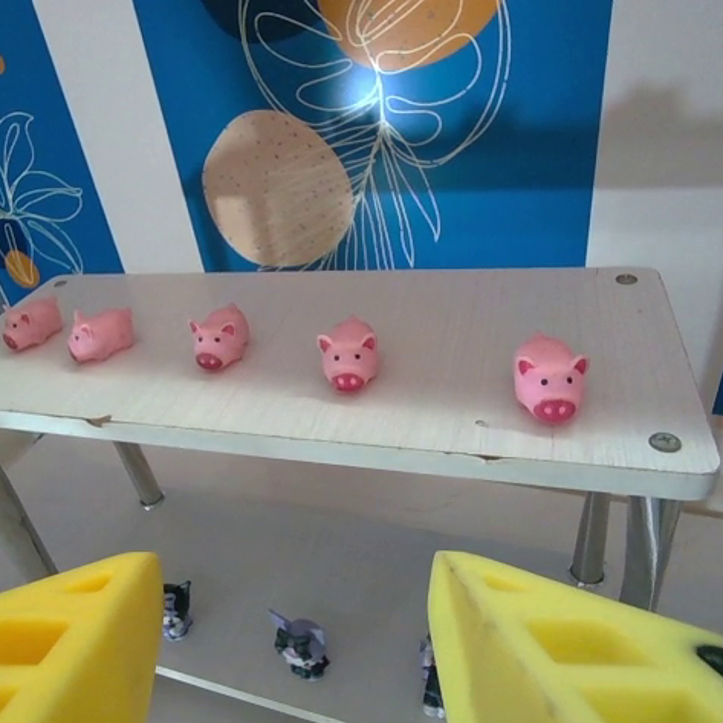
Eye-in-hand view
Operator: Picture this frame reflected across its vertical center line. On which side of the small pink plastic pig at column 551, row 373, right or left, does the pink pig toy at column 349, row 347 land?
Robot: right
Operator: Seen from the camera, does reaching the pink pig toy at column 349, row 347 from its right put the hand between the small pink plastic pig at column 551, row 373 and the pink pig toy at column 349, row 347?
Robot: yes
Operator: Treating the image as a 2D array with row 0 at the bottom, is the dark figurine at column 301, row 642 in a lower-numbered row than the pink pig toy at column 349, row 347?
Robot: yes
Operator: If you slide a card upward over the picture from the bottom, which of the dark figurine at column 301, row 642 or the small pink plastic pig at column 551, row 373 disappears sooner?
Robot: the dark figurine
Operator: If pixel size alone were used to judge real size, would that method overestimate or underestimate the small pink plastic pig at column 551, row 373 relative to the dark figurine at column 301, row 642?
Robot: overestimate
Operator: Sorting items by how far they are from the camera, closest first, does the small pink plastic pig at column 551, row 373 come after the dark figurine at column 301, row 642?
Robot: no
